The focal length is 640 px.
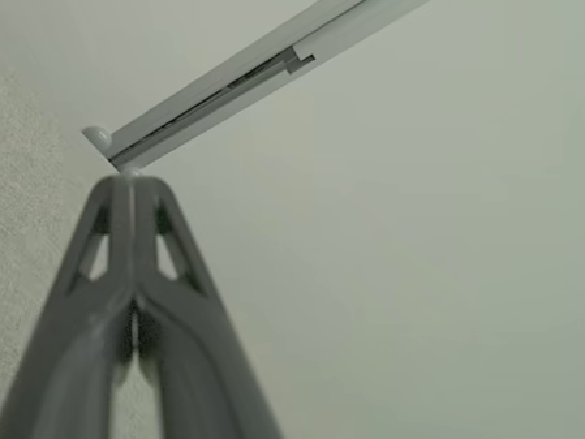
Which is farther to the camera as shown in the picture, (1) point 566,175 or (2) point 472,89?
(1) point 566,175

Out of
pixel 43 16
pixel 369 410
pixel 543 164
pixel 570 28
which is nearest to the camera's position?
pixel 43 16

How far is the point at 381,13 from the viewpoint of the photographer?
74.8 centimetres

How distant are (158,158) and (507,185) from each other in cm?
46.5

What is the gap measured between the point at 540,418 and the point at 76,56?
1003 millimetres

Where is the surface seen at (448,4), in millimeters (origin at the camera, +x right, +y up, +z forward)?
(176, 247, 755)

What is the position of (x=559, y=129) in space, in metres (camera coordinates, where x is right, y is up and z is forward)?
(0.331, 0.118, 0.883)

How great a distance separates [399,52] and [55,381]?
0.764 m

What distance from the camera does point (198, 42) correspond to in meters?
0.726

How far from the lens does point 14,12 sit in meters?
0.661

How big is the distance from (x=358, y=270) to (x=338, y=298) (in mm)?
61

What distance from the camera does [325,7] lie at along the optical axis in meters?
0.732

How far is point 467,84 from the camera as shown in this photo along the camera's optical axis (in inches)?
32.39

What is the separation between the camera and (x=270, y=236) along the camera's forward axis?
918 mm

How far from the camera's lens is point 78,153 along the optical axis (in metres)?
0.389

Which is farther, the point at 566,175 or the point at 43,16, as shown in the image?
the point at 566,175

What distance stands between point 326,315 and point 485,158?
0.327 metres

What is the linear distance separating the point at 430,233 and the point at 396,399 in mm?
350

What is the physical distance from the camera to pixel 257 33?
734 millimetres

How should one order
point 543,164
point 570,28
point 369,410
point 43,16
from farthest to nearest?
point 369,410
point 543,164
point 570,28
point 43,16

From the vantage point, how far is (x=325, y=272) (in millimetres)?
971

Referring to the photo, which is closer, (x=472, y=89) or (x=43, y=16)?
(x=43, y=16)

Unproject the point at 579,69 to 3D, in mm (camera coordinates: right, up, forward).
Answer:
(339, 184, 836)
